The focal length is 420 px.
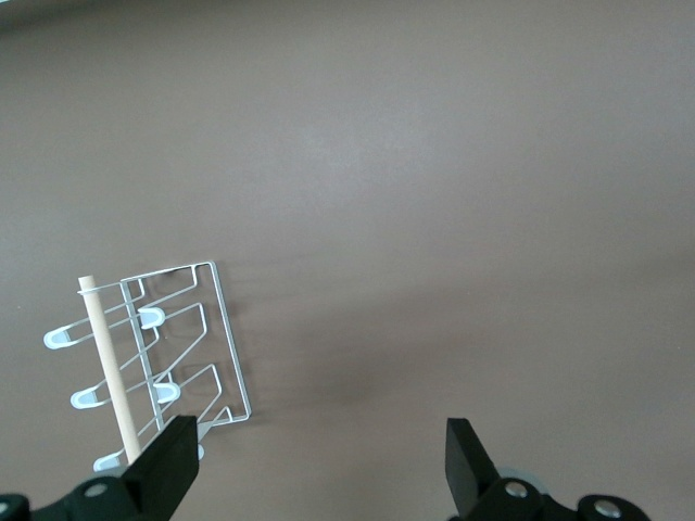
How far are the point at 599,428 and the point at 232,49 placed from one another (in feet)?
2.30

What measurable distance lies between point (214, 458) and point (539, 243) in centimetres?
54.2

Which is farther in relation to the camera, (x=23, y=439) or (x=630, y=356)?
(x=23, y=439)

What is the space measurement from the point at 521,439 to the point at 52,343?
58.9 cm

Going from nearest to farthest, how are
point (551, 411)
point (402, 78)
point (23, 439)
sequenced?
point (402, 78), point (551, 411), point (23, 439)

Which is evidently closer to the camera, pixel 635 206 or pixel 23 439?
pixel 635 206

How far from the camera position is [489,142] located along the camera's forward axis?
532mm

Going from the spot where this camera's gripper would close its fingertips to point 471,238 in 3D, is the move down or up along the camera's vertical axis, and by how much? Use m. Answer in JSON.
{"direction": "up", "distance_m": 0.097}

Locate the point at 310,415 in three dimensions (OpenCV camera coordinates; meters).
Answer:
(-0.057, 0.211, 0.590)

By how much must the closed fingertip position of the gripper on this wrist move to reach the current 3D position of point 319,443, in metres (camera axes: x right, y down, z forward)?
(-0.034, 0.190, 0.430)

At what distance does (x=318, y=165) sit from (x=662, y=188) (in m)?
0.44

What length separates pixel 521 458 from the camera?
0.58 m

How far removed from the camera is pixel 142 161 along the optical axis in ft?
1.82

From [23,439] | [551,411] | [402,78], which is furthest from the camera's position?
[23,439]

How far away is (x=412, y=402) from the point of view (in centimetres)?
58.0

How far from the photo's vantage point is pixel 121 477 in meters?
0.12

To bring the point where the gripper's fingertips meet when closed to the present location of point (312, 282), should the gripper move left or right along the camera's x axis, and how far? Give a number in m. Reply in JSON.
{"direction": "left", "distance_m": 0.042}

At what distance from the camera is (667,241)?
1.762ft

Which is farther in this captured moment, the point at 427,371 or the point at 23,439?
the point at 23,439

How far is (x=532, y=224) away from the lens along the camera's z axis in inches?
21.38

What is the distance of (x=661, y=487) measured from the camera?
0.58 metres

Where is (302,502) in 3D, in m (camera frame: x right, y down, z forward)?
(-0.070, 0.344, 0.607)

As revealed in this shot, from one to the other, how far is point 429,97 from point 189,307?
1.386 ft

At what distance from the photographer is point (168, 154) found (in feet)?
1.81

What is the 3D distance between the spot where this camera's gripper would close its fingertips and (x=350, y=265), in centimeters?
40.1

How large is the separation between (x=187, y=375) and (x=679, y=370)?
0.67 m

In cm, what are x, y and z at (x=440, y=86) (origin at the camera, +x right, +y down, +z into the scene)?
(11.2, -22.5, 52.6)
